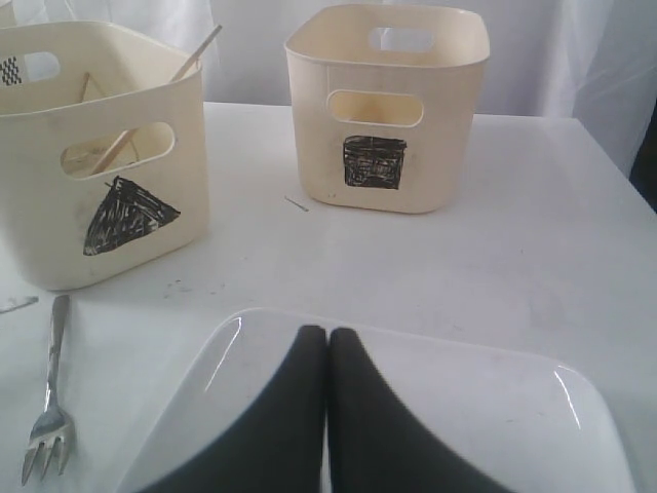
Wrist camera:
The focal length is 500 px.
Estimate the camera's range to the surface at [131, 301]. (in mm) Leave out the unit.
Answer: 401
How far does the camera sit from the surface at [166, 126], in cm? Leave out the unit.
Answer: 44.0
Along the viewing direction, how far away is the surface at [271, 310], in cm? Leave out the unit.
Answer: 38.2
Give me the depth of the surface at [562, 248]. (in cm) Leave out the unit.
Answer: 45.1
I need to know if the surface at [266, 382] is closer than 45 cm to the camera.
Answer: Yep.
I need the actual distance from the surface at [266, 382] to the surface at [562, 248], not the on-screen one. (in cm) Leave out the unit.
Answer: 28.8
